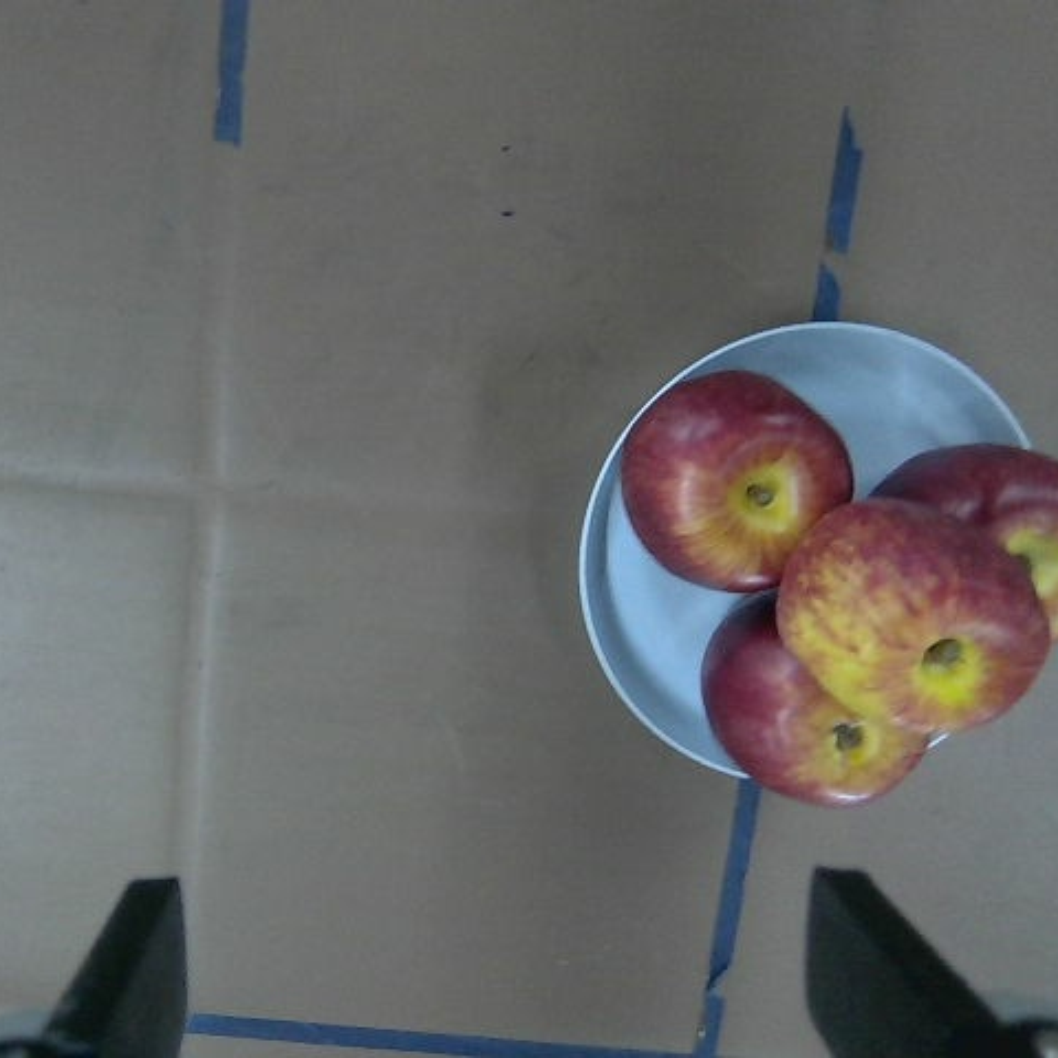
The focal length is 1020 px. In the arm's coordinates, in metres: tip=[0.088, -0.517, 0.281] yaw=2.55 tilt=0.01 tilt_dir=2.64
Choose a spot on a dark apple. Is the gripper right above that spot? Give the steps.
Dark apple: at (823, 754)
Spot straight below the gripper: (441, 614)
Gap right in the image ≈ 0.124 m
Gap up in the image ≈ -0.034 m
Image right, in the arm's axes = (cos(yaw), sin(yaw)) = (cos(2.55), sin(2.55)) = (-0.830, 0.558)
Image up, in the arm's axes = (-sin(yaw), cos(yaw)) = (-0.558, -0.830)
Move = gap right × image right + gap up × image up = 0.124 × (-0.830, 0.558) + (-0.034) × (-0.558, -0.830) = (-0.084, 0.097) m
New position = tip + move = (0.088, -0.517) + (-0.084, 0.097) = (0.004, -0.420) m
Distance to move = √((-0.084)² + 0.097²) = 0.128 m
Lined up (within 0.02 m)? 0.128 ≥ 0.02, so no
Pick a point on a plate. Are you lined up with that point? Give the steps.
Plate: at (887, 386)
Spot straight below the gripper: (441, 614)
Gap right in the image ≈ 0.171 m
Gap up in the image ≈ 0.090 m
Image right, in the arm's axes = (cos(yaw), sin(yaw)) = (cos(2.55), sin(2.55)) = (-0.830, 0.558)
Image up, in the arm's axes = (-sin(yaw), cos(yaw)) = (-0.558, -0.830)
Move = gap right × image right + gap up × image up = 0.171 × (-0.830, 0.558) + 0.090 × (-0.558, -0.830) = (-0.192, 0.021) m
New position = tip + move = (0.088, -0.517) + (-0.192, 0.021) = (-0.104, -0.496) m
Distance to move = √((-0.192)² + 0.021²) = 0.193 m
Lined up (within 0.02 m)? 0.193 ≥ 0.02, so no
